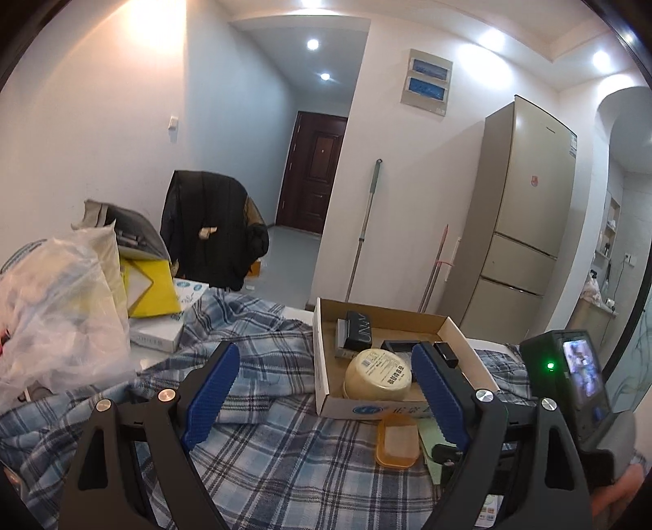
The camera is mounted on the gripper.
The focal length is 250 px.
Q: Please tell me whether the soap case seen at [397, 442] or the fridge seen at [522, 220] is farther from the camera.
A: The fridge is farther.
Q: Please tell me whether the cardboard box seen at [322, 367] or the dark jacket seen at [212, 232] is farther from the camera.
A: The dark jacket is farther.
Q: Please tell me whether point [250, 100] or point [302, 437] is farther from the camera.
A: Point [250, 100] is farther.
